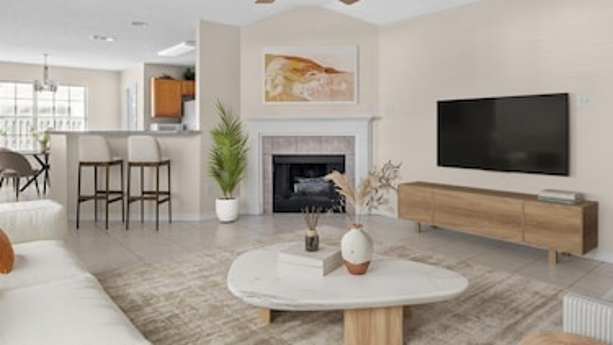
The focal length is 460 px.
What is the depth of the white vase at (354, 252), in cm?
257.8
